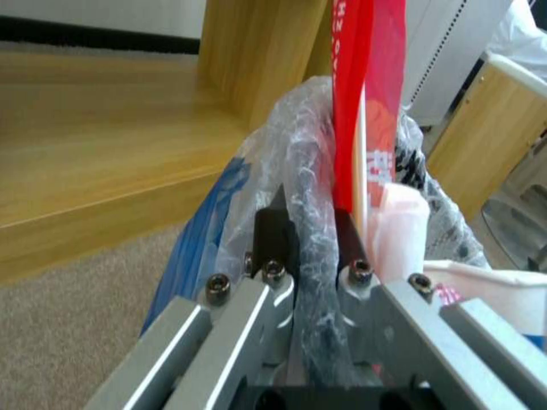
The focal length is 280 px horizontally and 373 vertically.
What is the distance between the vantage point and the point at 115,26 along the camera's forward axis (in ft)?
3.100

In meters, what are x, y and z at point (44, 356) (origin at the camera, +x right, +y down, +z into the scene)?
(-0.321, 0.158, 0.389)

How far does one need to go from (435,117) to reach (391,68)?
181.1 centimetres

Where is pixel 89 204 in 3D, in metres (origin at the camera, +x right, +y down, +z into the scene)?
(-0.296, -0.004, 0.448)

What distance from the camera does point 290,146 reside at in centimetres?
13.9

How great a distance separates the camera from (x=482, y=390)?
2.22 inches

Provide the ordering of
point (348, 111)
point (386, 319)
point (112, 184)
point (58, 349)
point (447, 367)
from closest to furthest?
1. point (447, 367)
2. point (386, 319)
3. point (348, 111)
4. point (58, 349)
5. point (112, 184)

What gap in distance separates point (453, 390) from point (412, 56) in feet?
4.734

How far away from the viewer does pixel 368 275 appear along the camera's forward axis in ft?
0.316

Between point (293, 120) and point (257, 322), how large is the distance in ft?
0.308

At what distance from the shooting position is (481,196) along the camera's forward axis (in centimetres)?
107.2

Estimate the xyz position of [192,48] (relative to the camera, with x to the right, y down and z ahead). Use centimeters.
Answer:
(-33.5, -50.2, 116.2)

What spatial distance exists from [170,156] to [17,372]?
35.4cm

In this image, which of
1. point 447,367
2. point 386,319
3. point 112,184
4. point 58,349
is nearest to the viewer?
point 447,367

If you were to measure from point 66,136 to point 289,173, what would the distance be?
55.9 centimetres

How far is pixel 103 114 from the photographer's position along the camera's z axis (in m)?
0.596

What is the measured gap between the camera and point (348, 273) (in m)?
0.100

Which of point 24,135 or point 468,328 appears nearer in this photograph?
point 468,328

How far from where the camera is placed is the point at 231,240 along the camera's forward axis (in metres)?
0.146

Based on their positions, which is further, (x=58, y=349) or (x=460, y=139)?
(x=460, y=139)

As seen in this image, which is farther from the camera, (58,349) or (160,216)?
(160,216)

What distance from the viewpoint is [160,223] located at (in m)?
0.576

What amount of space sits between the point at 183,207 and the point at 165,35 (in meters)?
0.720
